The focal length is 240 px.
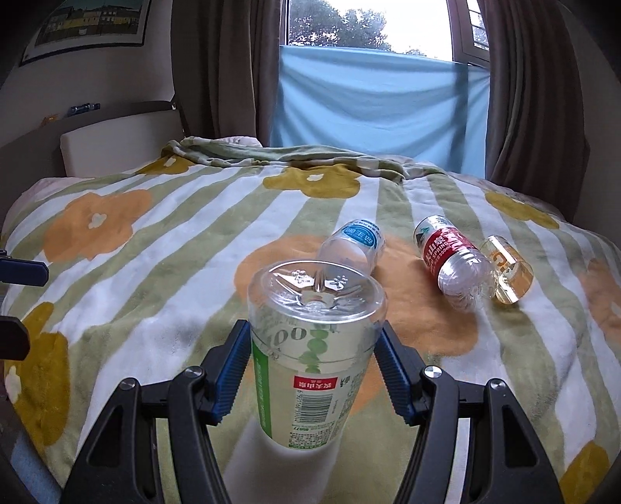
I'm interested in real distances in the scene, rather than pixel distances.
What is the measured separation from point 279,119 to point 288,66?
0.996ft

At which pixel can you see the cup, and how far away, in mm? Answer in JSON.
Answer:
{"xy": [314, 349], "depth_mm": 81}

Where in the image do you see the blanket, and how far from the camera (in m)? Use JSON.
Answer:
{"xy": [155, 280], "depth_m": 0.257}

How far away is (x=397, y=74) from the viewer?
0.780 metres

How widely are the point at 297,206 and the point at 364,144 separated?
78.3 cm

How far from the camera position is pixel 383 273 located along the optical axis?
272 mm

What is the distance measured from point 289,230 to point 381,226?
6.04 inches

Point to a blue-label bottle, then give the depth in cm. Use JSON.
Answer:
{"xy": [355, 248], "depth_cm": 22.8}

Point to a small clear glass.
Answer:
[505,271]

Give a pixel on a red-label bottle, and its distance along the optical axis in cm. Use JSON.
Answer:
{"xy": [449, 264], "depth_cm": 20.7}

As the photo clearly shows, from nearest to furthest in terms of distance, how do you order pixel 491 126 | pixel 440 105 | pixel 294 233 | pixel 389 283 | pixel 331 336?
pixel 331 336 < pixel 389 283 < pixel 294 233 < pixel 491 126 < pixel 440 105

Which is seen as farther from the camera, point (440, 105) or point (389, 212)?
point (440, 105)

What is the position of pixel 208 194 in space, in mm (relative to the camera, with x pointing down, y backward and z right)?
(-161, -493, -233)

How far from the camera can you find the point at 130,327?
0.591 ft

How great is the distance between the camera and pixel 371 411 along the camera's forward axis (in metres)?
0.139

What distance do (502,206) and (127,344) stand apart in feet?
2.284

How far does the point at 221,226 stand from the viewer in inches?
15.11

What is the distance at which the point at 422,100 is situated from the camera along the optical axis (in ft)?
2.684

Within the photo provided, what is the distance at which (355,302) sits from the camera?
0.305 feet

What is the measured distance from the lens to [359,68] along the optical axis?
81.1 cm

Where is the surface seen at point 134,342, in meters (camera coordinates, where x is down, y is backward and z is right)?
(0.072, -0.167, -0.162)

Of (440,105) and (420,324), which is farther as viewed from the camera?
(440,105)
